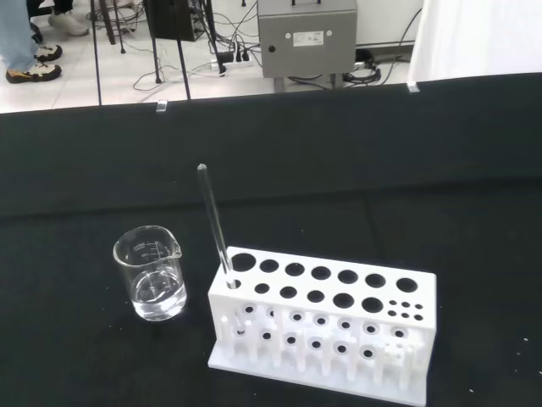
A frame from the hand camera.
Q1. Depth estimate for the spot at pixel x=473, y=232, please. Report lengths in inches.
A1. roughly 27.9 inches

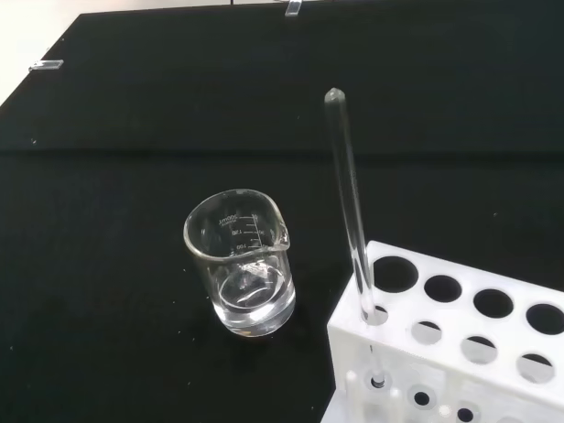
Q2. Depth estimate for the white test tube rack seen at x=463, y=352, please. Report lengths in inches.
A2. roughly 11.9 inches

